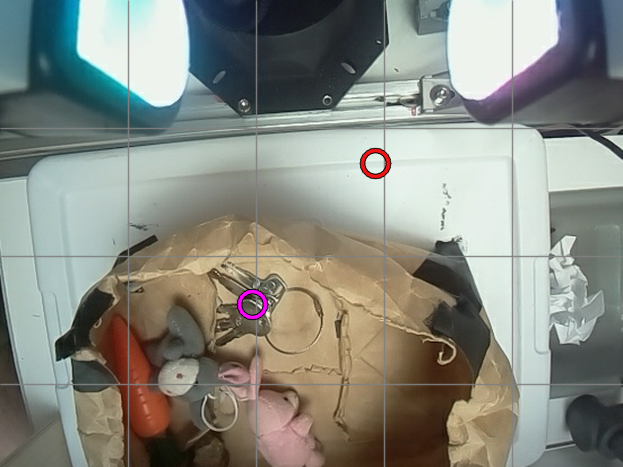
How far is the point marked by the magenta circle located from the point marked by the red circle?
Looks like 5.7 in.

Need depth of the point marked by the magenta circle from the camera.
Somewhere near 11.6 in.

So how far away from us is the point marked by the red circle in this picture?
The depth is 11.3 in.

